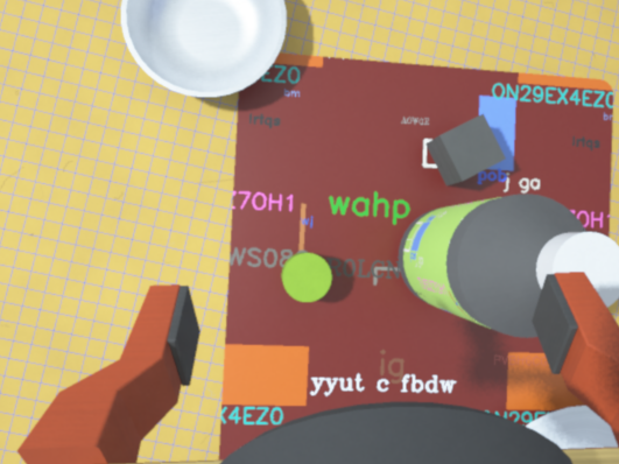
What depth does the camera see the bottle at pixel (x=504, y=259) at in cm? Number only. 24.2
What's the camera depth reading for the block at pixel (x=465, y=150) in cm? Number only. 35.4
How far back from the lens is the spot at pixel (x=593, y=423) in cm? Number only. 37.7
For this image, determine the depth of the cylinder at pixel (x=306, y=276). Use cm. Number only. 35.2
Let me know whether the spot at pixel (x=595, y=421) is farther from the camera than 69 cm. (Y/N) N
